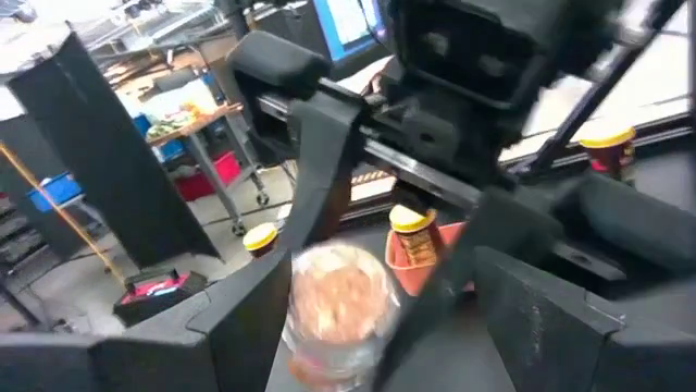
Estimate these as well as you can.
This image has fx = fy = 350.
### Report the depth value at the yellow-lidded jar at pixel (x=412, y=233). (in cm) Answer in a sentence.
Looking through the camera, the yellow-lidded jar at pixel (x=412, y=233) is about 39.5 centimetres away.

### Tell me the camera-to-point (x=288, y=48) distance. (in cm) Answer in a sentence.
Point (x=288, y=48) sits 15.0 centimetres from the camera.

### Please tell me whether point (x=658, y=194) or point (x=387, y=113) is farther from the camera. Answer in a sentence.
Given point (x=658, y=194) and point (x=387, y=113), the farther one from the lens is point (x=658, y=194).

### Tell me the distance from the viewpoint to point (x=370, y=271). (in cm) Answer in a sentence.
From the lens, point (x=370, y=271) is about 11.1 centimetres away.

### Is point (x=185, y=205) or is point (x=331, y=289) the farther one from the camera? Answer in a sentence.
Of point (x=185, y=205) and point (x=331, y=289), the one with the larger depth is point (x=185, y=205).

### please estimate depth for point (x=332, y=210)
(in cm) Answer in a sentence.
The distance from the camera to point (x=332, y=210) is 14.6 centimetres.

